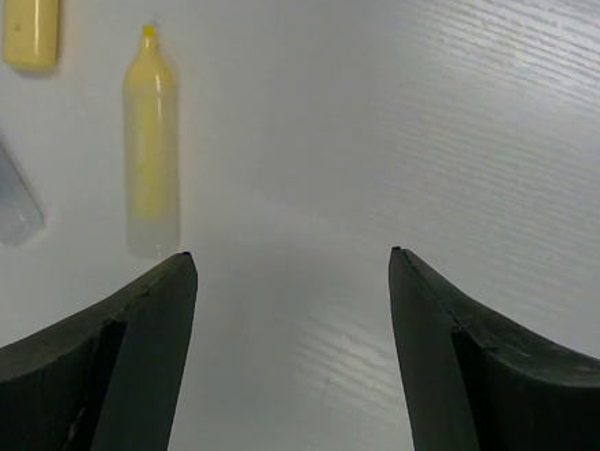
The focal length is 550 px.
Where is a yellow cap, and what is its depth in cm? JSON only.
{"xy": [30, 22], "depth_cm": 24.1}
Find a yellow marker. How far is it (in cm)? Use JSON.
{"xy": [150, 142], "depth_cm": 23.9}
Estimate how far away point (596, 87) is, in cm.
22.2
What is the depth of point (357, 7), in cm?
23.4
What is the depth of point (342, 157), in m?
0.239
